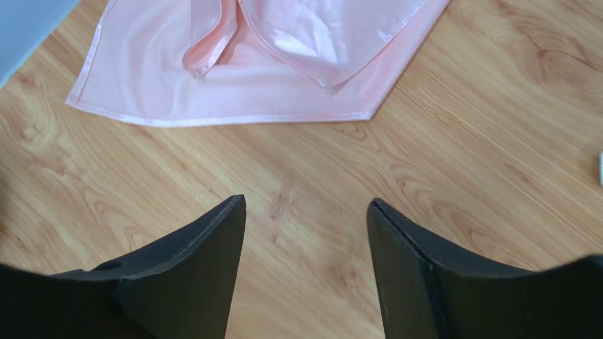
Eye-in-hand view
What distance is the surface at <583, 94> from the camera at?
0.29 m from the camera.
is the napkin at <275, 53> further away than 0.48 m from cam
No.
Which is nearer in depth, the surface at <227, 239> or the surface at <484, 63>?
The surface at <227, 239> sits closer.
In this picture, how far from the camera is the surface at <536, 66>?
Its depth is about 0.30 m.
quick q: the surface at <149, 197> under 0.24 m from the cam?
No.
How far is the surface at <123, 87> from where the picture was taken?
Roughly 0.34 m.
Give the depth of the surface at <209, 18> relative to the camera.
Approximately 0.34 m.
How far are the napkin at <275, 53> and the surface at <536, 66> from each other?
Close to 0.25 m.
